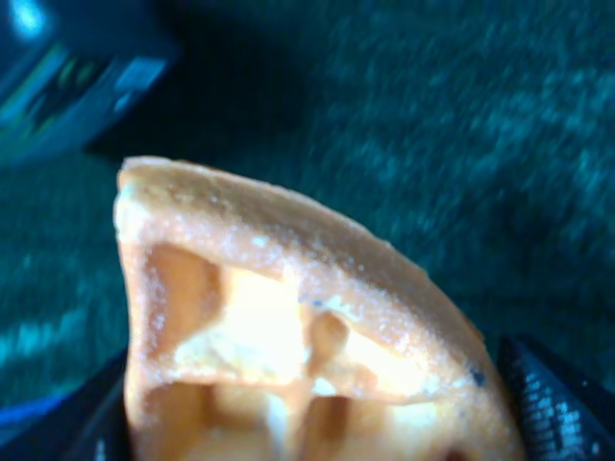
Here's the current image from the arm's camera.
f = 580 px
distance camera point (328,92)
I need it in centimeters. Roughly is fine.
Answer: 23 cm
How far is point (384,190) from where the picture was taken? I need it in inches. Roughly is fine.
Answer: 9 in
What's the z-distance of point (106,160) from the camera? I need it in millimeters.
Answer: 243 mm
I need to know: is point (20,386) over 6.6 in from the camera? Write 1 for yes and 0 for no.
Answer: 1
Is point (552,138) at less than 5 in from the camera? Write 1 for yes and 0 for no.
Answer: 0
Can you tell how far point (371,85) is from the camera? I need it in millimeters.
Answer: 228 mm
